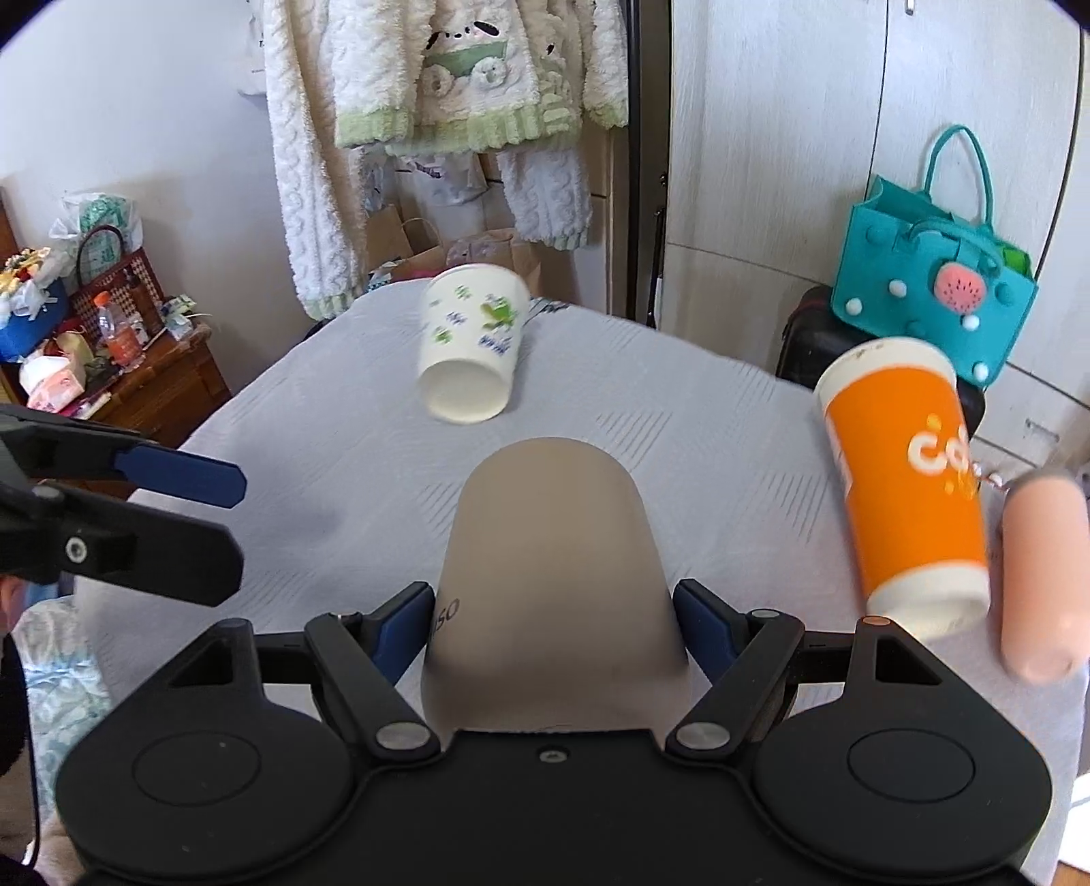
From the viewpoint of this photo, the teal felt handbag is 493 millimetres away.
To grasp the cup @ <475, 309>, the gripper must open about 54 millimetres.
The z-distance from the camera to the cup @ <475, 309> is 273 millimetres.
